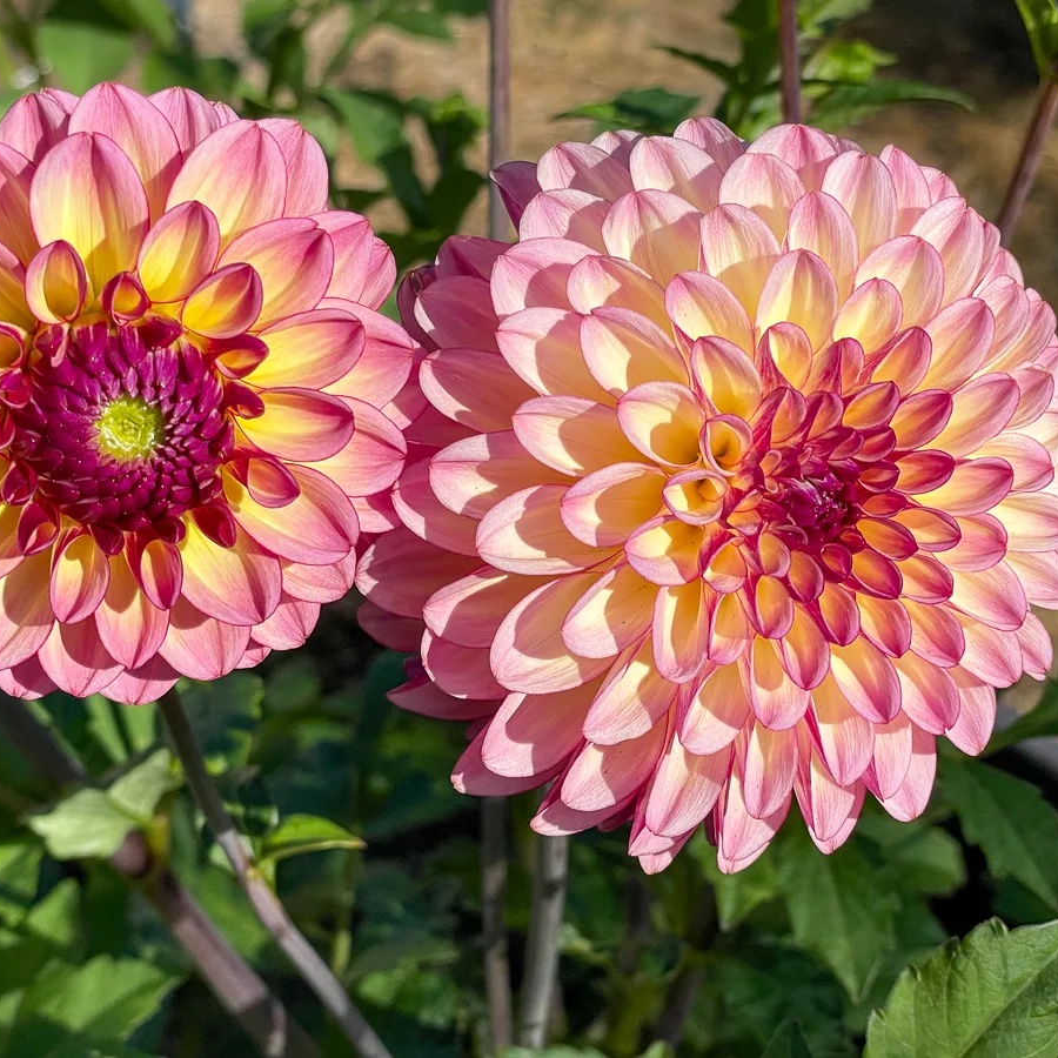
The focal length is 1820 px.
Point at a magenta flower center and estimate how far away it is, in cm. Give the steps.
Pixel: (120, 430)
Endpoints: (1, 402), (230, 447)
Apparent size = √((230 - 1)² + (447 - 402)²) = 233 px
Physical size ≈ 3.4 cm
Distance from the camera = focal length × physical size / apparent size = 1820 × 3.4 / 233 = 26.6 cm
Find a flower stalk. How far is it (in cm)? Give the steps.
Pixel: (1030, 156)
Endpoints: (1002, 246), (1057, 75)
Apparent size = √((1057 - 1002)² + (246 - 75)²) = 180 px
Physical size ≈ 3.2 cm
Distance from the camera = focal length × physical size / apparent size = 1820 × 3.2 / 180 = 32.4 cm
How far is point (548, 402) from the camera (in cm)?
25.4
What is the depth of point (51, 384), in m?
0.263
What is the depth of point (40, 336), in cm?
26.4
